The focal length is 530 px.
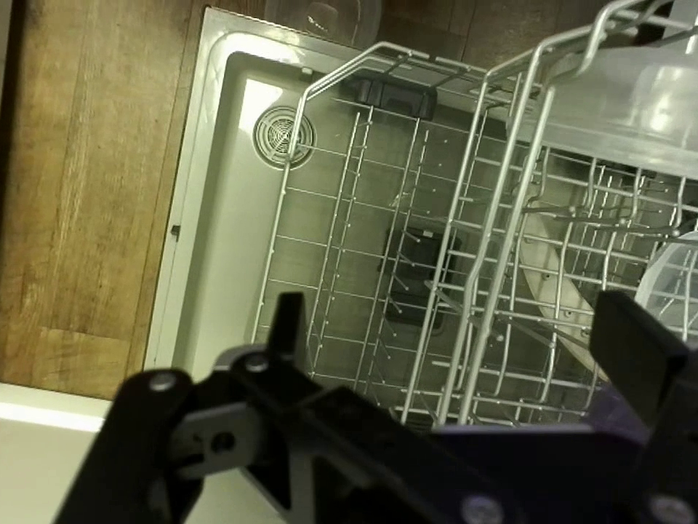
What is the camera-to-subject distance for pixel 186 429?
0.102 meters

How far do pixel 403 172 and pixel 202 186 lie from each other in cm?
29.3

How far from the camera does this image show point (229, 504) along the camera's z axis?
759mm

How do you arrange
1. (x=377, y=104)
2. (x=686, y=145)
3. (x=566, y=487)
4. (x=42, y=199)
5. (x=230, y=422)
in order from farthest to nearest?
(x=42, y=199)
(x=377, y=104)
(x=686, y=145)
(x=230, y=422)
(x=566, y=487)

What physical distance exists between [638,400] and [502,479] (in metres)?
0.071

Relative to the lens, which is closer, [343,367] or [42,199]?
[343,367]

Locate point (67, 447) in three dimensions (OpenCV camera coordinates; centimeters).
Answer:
(-44.6, 29.4, 85.1)

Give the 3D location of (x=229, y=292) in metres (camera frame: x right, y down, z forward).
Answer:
(-0.180, 0.045, 0.803)

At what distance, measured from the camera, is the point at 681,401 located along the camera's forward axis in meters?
0.096

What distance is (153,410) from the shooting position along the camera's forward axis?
98 mm

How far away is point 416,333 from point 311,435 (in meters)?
0.749

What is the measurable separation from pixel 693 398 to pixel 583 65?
0.736ft

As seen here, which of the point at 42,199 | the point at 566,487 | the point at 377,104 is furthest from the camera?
the point at 42,199

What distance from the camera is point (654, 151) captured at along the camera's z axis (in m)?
0.270

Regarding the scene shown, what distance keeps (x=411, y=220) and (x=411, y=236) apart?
0.082 feet

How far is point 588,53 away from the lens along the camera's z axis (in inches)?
10.79

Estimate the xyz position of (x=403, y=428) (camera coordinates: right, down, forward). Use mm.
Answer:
(9, 28, 88)

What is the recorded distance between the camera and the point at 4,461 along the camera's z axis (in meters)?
0.787

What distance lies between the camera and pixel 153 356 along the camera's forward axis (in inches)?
31.62

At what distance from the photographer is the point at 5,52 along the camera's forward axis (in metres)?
0.858

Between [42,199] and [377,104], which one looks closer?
[377,104]

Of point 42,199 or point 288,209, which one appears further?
point 42,199

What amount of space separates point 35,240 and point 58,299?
0.114 metres
